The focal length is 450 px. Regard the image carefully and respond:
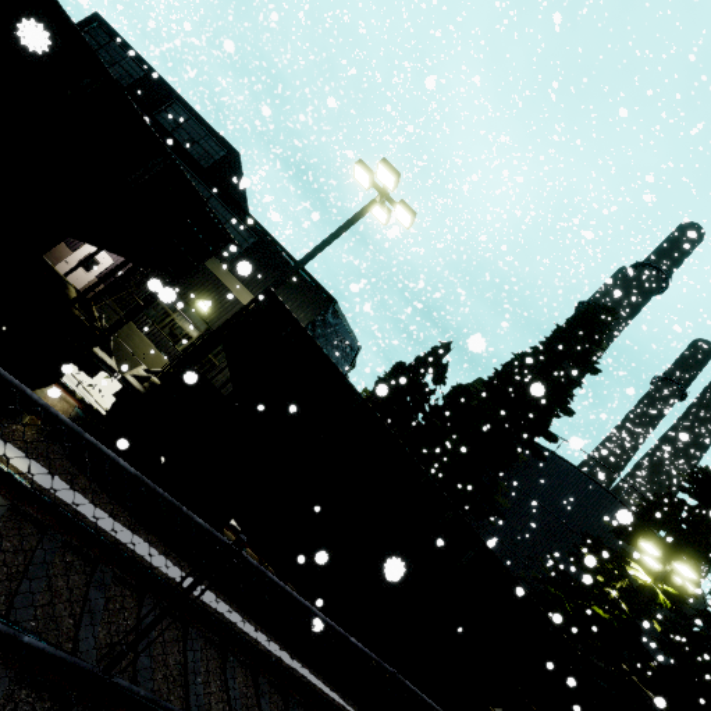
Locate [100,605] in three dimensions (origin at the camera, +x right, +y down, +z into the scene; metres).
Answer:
(-2.80, 2.77, 4.85)

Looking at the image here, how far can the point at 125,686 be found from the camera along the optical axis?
107 inches

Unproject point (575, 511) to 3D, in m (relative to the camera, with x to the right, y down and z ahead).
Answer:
(12.18, 8.62, 23.61)

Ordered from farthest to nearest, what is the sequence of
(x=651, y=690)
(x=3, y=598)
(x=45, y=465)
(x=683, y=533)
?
(x=651, y=690) > (x=683, y=533) > (x=45, y=465) > (x=3, y=598)

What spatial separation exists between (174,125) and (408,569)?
76.6 feet

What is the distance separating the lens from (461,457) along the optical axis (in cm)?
2264

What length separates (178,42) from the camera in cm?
1404

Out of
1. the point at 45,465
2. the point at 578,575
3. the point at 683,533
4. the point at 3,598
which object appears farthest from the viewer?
the point at 578,575

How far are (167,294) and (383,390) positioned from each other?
4437 millimetres

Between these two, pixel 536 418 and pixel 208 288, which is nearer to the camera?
pixel 208 288

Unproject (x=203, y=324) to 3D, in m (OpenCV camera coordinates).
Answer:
(-5.76, -1.13, 17.41)

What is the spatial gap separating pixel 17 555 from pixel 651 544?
63.1ft

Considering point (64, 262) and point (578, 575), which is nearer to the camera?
point (64, 262)

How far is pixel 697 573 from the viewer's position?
14912mm

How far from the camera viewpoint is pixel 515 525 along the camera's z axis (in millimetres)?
24077

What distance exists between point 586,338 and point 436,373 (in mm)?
9876

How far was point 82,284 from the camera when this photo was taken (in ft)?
64.3

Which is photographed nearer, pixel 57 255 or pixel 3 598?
pixel 3 598

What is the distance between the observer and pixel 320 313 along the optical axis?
17.8 m

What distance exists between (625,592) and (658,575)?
118 inches

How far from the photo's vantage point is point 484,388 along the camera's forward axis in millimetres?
24988

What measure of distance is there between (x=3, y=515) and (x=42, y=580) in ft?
3.19

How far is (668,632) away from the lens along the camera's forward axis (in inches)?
721
